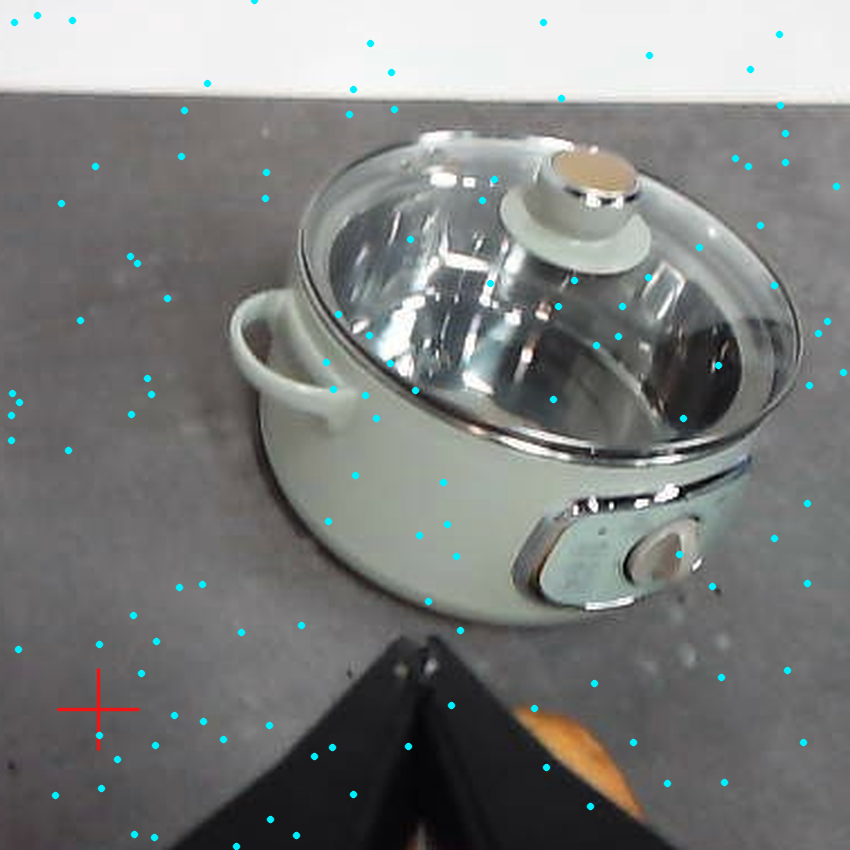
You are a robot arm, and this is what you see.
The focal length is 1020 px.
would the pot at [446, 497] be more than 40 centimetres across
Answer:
no
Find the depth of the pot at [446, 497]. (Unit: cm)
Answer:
42 centimetres
